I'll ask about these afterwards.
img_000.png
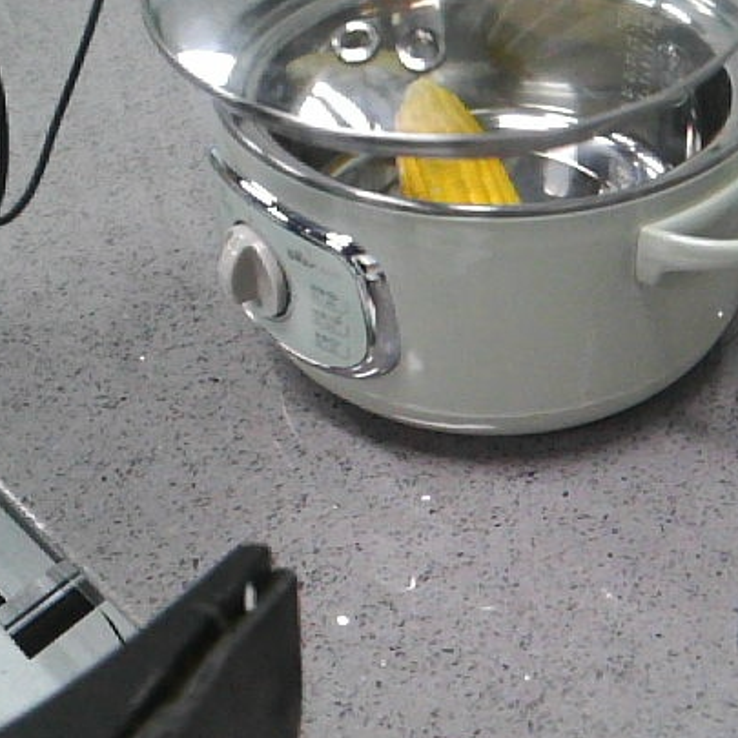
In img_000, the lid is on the right.
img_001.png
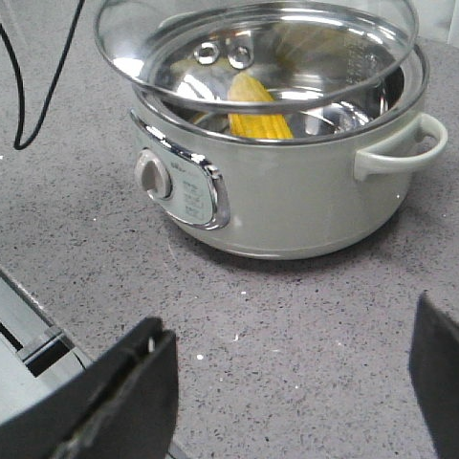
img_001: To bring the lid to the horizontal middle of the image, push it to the left.
